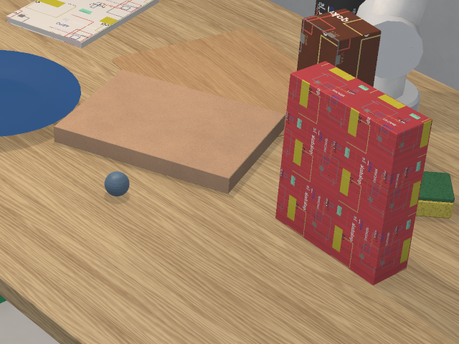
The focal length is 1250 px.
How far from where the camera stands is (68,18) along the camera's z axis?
1982 millimetres

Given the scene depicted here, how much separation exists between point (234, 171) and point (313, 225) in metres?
0.15

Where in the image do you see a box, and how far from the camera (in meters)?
[351, 170], 1.421 meters

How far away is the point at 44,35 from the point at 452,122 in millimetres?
643

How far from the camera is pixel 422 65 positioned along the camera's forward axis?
7.425 feet

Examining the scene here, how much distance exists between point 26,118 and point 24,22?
0.954ft

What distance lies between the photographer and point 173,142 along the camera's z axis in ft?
5.41

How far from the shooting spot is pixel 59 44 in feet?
6.32

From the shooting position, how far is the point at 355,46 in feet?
5.19

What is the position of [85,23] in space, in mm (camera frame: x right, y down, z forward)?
(-226, -234, 1971)

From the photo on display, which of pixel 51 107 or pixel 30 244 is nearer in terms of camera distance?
pixel 30 244

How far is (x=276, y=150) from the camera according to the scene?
1.70m

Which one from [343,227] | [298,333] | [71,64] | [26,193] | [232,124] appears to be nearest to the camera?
[298,333]

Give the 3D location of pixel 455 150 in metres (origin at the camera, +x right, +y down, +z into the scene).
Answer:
(0.313, -0.029, 1.731)

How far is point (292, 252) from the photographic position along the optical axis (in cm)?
150.0

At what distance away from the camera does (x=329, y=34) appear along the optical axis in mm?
1576

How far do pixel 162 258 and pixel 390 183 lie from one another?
287 millimetres

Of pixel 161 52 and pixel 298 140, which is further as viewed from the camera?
pixel 161 52
